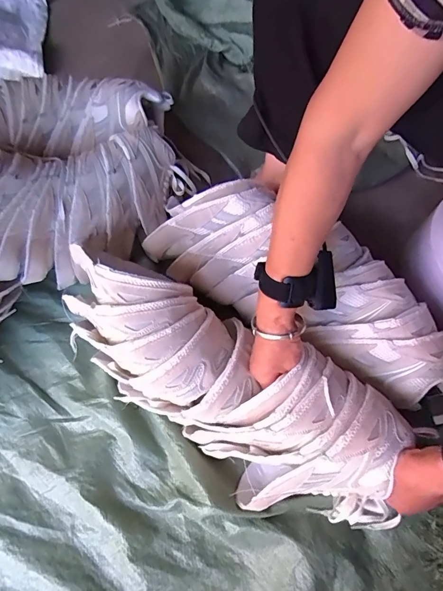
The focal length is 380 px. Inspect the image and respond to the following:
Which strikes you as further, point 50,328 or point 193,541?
point 50,328

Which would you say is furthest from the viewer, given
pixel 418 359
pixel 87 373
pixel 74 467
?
pixel 87 373

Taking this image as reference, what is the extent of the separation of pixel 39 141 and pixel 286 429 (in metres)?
0.615

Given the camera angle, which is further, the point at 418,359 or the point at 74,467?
the point at 74,467

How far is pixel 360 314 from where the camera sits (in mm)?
505

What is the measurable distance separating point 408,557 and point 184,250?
0.511 m

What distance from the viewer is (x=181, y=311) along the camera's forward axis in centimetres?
46.8

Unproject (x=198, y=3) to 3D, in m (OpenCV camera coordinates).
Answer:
(-0.060, -0.749, 0.967)

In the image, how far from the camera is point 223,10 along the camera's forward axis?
36.06 inches

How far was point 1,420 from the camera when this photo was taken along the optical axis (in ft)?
1.913

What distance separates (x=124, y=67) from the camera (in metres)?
1.119

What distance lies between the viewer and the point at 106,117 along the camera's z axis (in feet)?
2.228

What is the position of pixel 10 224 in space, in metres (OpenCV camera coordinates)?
(-0.311, -0.105, 0.557)

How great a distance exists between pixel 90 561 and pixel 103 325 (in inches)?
12.84

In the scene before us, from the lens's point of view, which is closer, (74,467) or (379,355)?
(379,355)

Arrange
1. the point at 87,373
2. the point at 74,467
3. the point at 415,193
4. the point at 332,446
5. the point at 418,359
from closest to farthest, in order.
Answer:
the point at 332,446 < the point at 418,359 < the point at 74,467 < the point at 87,373 < the point at 415,193

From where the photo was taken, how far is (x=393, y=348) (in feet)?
1.586

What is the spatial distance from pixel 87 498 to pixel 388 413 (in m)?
0.413

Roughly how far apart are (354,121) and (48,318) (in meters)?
0.564

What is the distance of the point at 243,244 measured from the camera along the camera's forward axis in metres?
0.530

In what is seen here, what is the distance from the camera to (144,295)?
17.76 inches

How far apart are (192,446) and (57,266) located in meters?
0.357

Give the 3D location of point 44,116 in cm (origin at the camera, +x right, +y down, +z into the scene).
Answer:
(-30.3, -30.5, 64.6)
